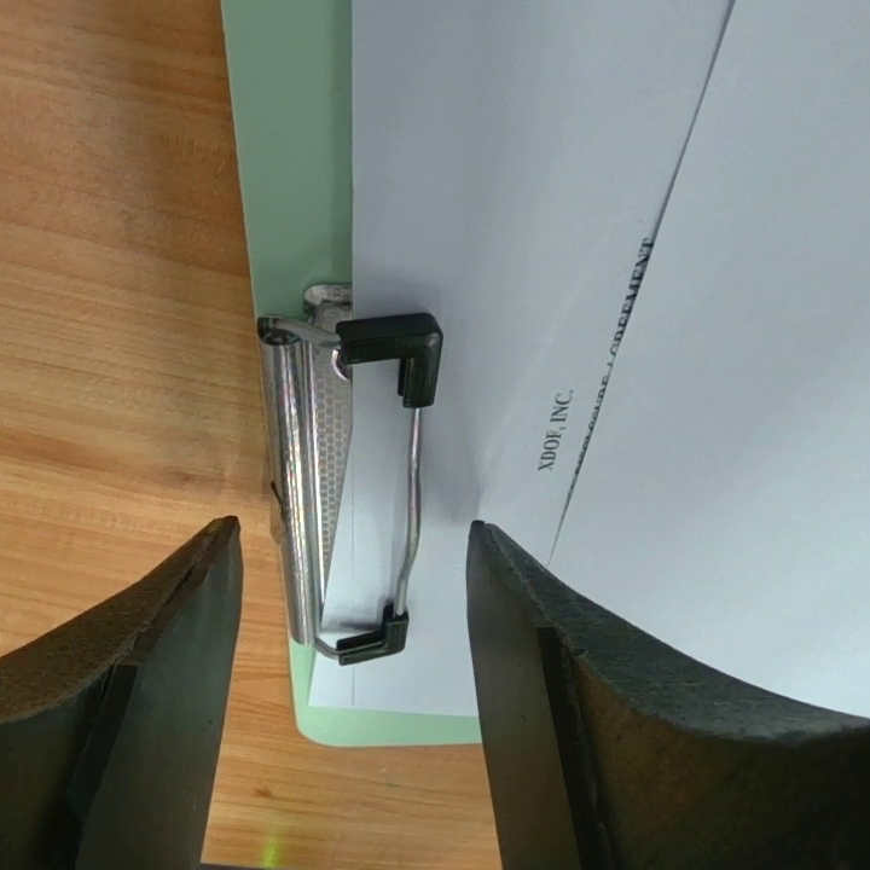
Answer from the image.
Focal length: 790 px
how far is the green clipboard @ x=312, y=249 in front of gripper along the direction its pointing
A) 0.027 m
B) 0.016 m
B) 0.016 m
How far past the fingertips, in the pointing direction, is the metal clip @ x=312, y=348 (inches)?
0.4 in
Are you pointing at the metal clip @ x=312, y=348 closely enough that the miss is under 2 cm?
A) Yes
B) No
B) No
